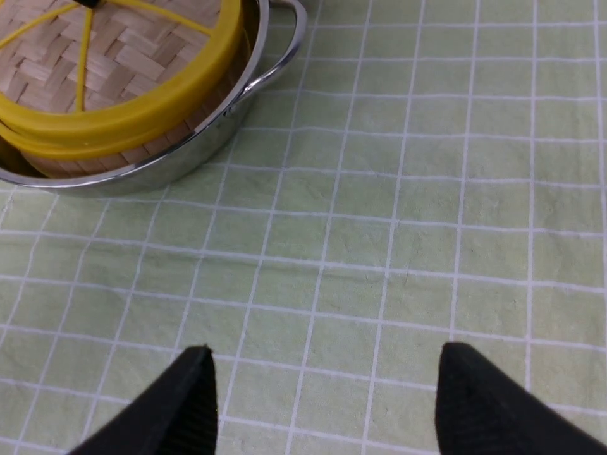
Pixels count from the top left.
Say whether pixel [401, 36] sits closer to the lens than the steamer seen at [76, 166] does. Return JSON.
Answer: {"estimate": false}
depth check: pixel [279, 141] vs pixel [52, 128], which is farther
Return JSON.
Answer: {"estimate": "pixel [279, 141]"}
Is the camera more than 30 cm away from the pot seen at [153, 174]? Return JSON.
Answer: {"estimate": true}
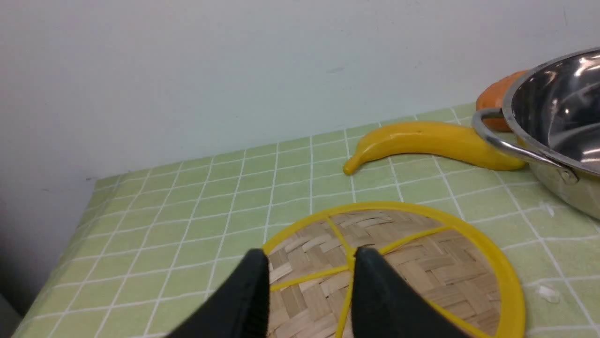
Say whether pixel [94, 69] sits closer to the lens than the lid seen at [412, 263] does. Return JSON.
Answer: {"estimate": false}
Is the camera more than 90 cm away from pixel [89, 142]? Return JSON.
Answer: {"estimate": false}
